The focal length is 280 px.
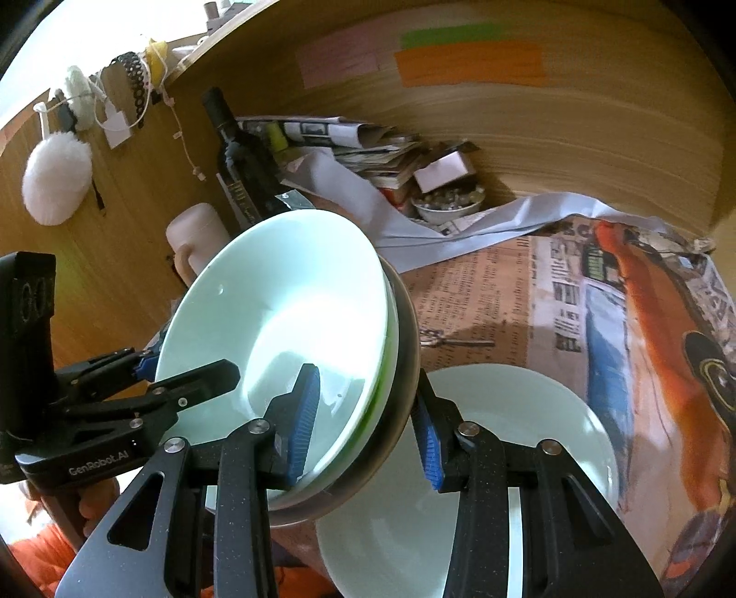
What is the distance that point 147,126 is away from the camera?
10.08 inches

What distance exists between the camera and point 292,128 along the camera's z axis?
12.87 inches

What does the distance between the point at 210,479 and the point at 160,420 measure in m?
0.061

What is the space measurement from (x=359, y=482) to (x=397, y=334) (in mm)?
53

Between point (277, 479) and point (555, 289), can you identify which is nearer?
point (277, 479)

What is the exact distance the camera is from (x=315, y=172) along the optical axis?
34.5 centimetres

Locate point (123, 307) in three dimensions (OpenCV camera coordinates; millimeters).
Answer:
(-347, 3, 312)

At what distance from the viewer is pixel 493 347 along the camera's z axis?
0.229m

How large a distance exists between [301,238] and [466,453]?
12.5cm

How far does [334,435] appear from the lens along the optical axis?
4.62 inches

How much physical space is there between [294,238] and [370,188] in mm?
239

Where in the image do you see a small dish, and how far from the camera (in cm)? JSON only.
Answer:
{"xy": [448, 202], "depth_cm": 34.8}

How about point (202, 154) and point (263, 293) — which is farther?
point (202, 154)

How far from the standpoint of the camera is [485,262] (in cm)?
31.1

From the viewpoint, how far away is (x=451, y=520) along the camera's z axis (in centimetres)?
13.7

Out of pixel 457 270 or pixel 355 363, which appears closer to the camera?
pixel 355 363

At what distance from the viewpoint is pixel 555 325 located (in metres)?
0.223

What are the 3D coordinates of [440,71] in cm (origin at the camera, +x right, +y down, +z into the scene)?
(11.4, -32.5, 28.3)
